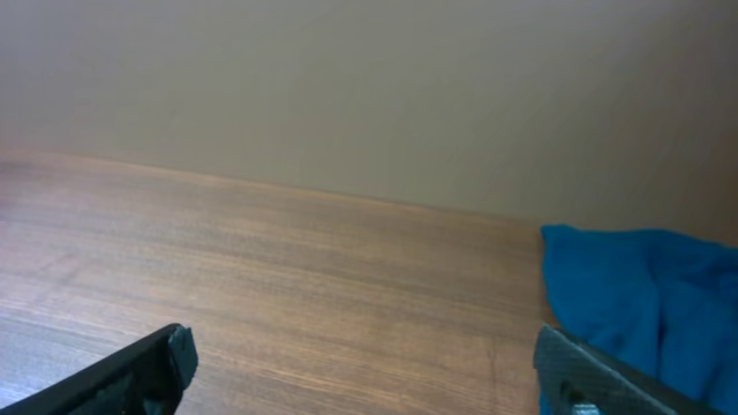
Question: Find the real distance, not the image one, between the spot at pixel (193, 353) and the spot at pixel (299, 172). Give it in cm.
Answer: Around 55.5 cm.

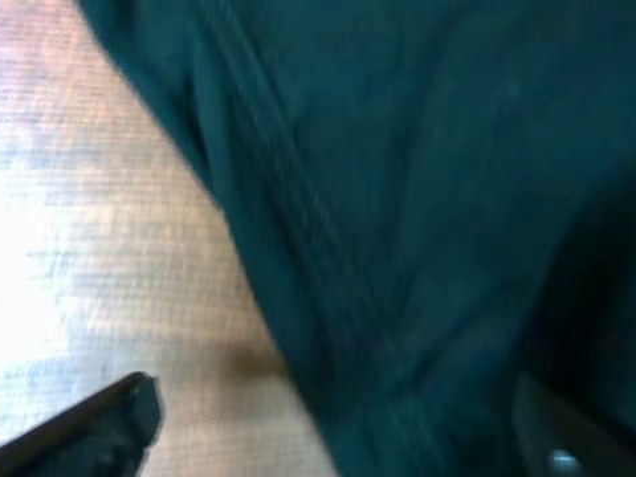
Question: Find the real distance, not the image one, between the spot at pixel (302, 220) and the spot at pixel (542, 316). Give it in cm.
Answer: Around 7.6 cm.

